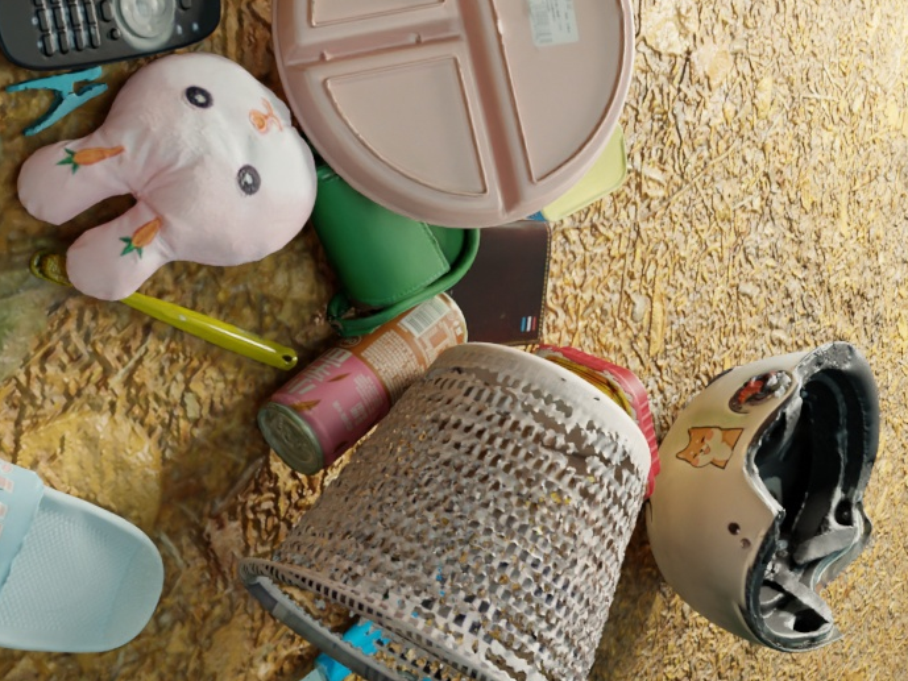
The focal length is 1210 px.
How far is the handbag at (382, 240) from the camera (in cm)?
75.8
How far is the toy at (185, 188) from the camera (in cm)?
65.1
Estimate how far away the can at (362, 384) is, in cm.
78.1
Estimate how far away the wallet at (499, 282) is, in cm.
87.6
